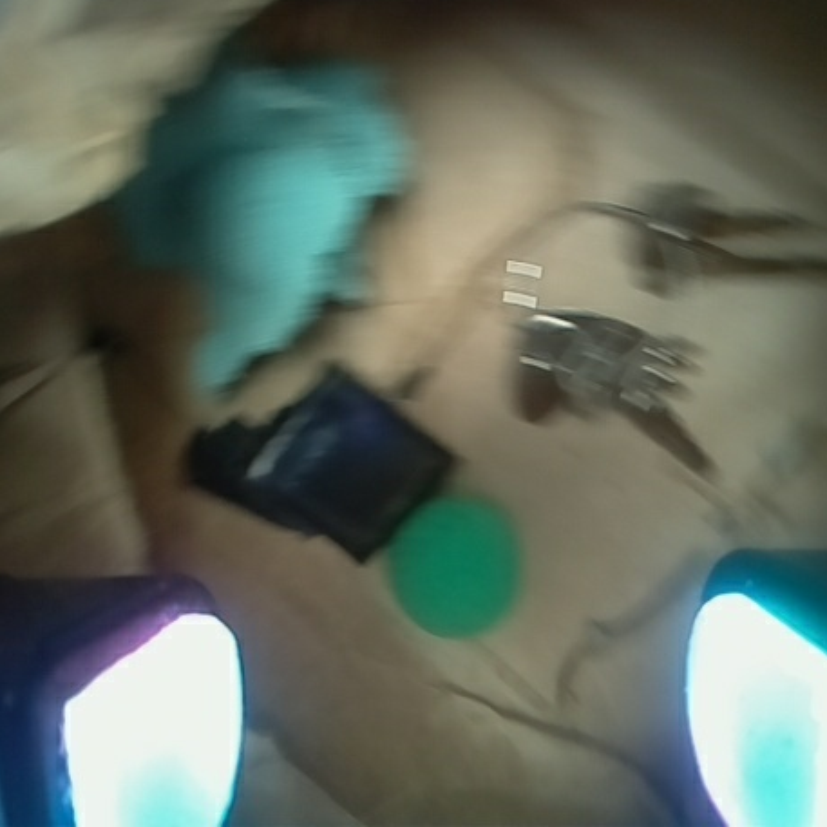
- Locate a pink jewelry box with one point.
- pink jewelry box not found
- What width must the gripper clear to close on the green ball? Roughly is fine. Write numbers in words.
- four centimetres
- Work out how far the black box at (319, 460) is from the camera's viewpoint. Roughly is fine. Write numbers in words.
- seventeen centimetres
